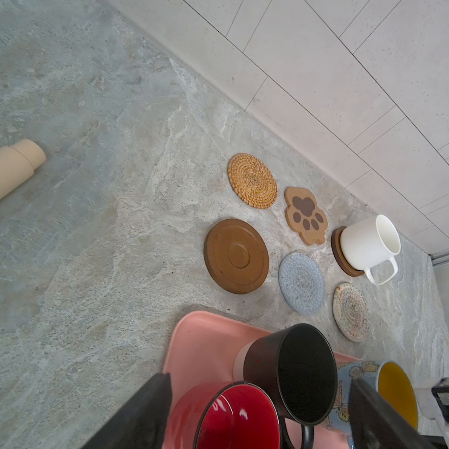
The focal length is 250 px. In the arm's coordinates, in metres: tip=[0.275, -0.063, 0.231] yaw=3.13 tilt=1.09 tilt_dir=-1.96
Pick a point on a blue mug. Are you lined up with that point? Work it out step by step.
Blue mug: at (382, 373)
Spot straight below the gripper: (127, 391)
Gap right in the picture: about 0.238 m
Gap up in the picture: about 0.013 m
Picture right, in the arm's axes = (cos(yaw), sin(yaw)) = (cos(3.13), sin(3.13)) = (-1.000, 0.012)
Picture up, in the arm's axes = (-sin(yaw), cos(yaw)) = (-0.012, -1.000)
Move = gap right * picture right + gap up * picture up = 0.238 * (-1.000, 0.012) + 0.013 * (-0.012, -1.000) = (-0.238, -0.010) m
New position = tip + move = (0.275, -0.063) + (-0.238, -0.010) = (0.037, -0.073) m
Distance to move = sqrt((-0.238)^2 + (-0.010)^2) = 0.238 m
Lined up (within 0.02 m)? 0.238 >= 0.02, so no
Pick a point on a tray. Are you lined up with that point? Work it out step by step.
Tray: at (208, 336)
Spot straight below the gripper: (127, 391)
Gap right in the picture: about 0.081 m
Gap up in the picture: about 0.055 m
Picture right, in the arm's axes = (cos(yaw), sin(yaw)) = (cos(3.13), sin(3.13)) = (-1.000, 0.012)
Picture up, in the arm's axes = (-sin(yaw), cos(yaw)) = (-0.012, -1.000)
Move = gap right * picture right + gap up * picture up = 0.081 * (-1.000, 0.012) + 0.055 * (-0.012, -1.000) = (-0.082, -0.054) m
New position = tip + move = (0.275, -0.063) + (-0.082, -0.054) = (0.193, -0.117) m
Distance to move = sqrt((-0.082)^2 + (-0.054)^2) = 0.098 m
Lined up (within 0.02 m)? 0.098 >= 0.02, so no
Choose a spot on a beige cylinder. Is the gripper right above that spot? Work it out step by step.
Beige cylinder: at (2, 172)
Spot straight below the gripper: (127, 391)
Gap right in the picture: about -0.153 m
Gap up in the picture: about 0.171 m
Picture right, in the arm's axes = (cos(yaw), sin(yaw)) = (cos(3.13), sin(3.13)) = (-1.000, 0.012)
Picture up, in the arm's axes = (-sin(yaw), cos(yaw)) = (-0.012, -1.000)
Move = gap right * picture right + gap up * picture up = -0.153 * (-1.000, 0.012) + 0.171 * (-0.012, -1.000) = (0.151, -0.173) m
New position = tip + move = (0.275, -0.063) + (0.151, -0.173) = (0.426, -0.236) m
Distance to move = sqrt(0.151^2 + (-0.173)^2) = 0.230 m
Lined up (within 0.02 m)? 0.230 >= 0.02, so no
